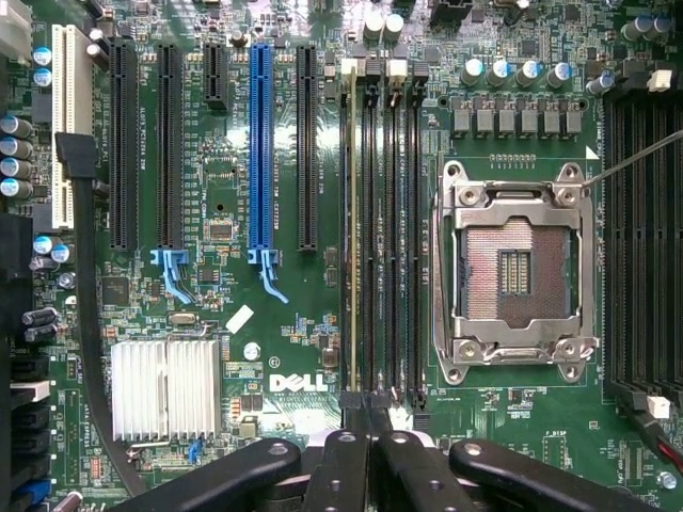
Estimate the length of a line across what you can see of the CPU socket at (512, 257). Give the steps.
Physical size ≈ 8.3 cm
Edge pixels: (511, 181), (515, 364)
Size in the image = √((515 − 511)² + (364 − 181)²) = 183 px
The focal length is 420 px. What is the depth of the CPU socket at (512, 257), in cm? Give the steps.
Depth = focal length × physical size / size in the image = 420 × 8.3 / 183 = 19.0 cm
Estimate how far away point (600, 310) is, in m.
0.197
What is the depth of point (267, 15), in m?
0.191
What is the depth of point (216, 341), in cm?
18.7
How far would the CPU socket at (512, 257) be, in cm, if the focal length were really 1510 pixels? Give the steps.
Depth = focal length × physical size / size in the image = 1510 × 8.3 / 183 = 68.5 cm
